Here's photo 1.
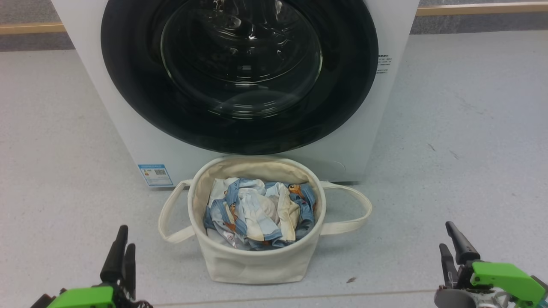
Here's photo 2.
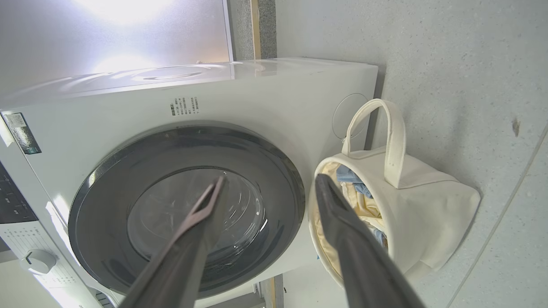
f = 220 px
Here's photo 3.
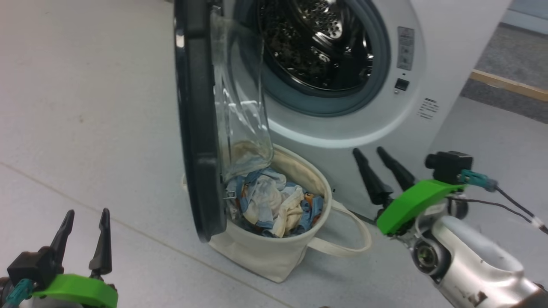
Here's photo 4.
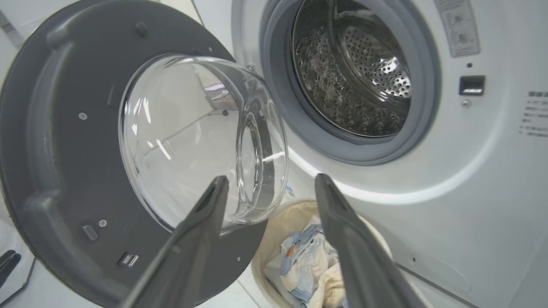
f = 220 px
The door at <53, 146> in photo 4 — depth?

182 mm

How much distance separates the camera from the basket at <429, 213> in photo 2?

355 mm

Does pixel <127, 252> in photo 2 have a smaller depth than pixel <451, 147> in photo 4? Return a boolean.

false

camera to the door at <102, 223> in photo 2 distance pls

397 mm

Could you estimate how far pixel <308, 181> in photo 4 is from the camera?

595 mm

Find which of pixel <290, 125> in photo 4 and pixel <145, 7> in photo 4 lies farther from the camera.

pixel <290, 125> in photo 4

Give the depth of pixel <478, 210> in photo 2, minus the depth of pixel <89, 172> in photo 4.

188 mm

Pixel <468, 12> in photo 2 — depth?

343 mm

